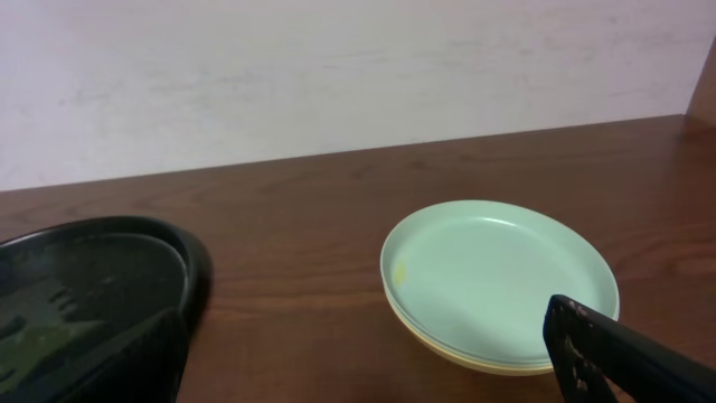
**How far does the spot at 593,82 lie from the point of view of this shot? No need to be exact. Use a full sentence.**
Seen from the camera, the spot at 593,82 lies at a depth of 23 in.

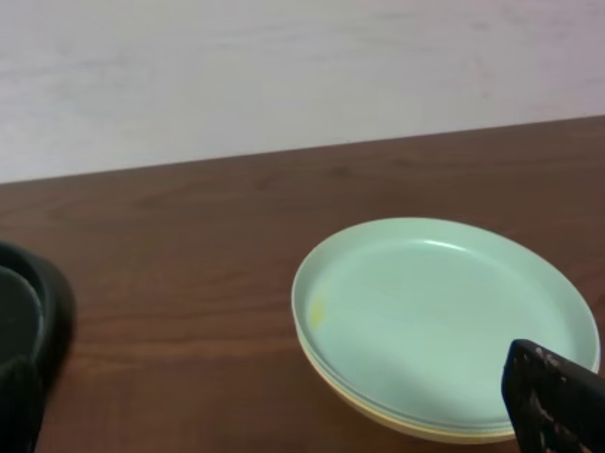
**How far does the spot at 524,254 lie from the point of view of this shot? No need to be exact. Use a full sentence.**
Seen from the camera, the spot at 524,254 lies at a depth of 14 in.

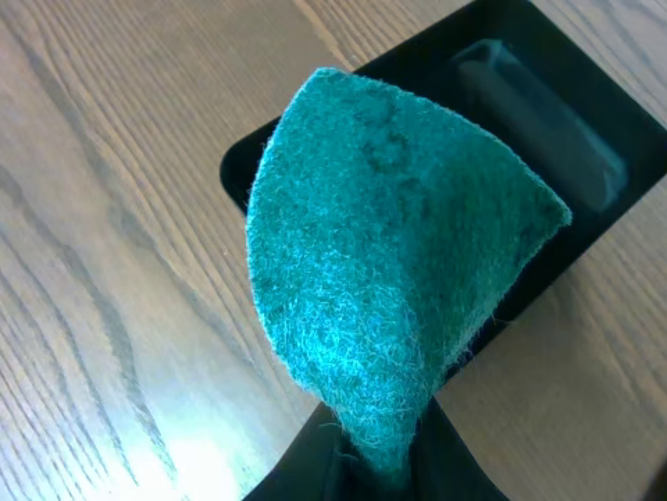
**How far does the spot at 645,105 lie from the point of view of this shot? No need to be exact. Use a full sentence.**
Seen from the camera, the spot at 645,105 lies at a depth of 14 in.

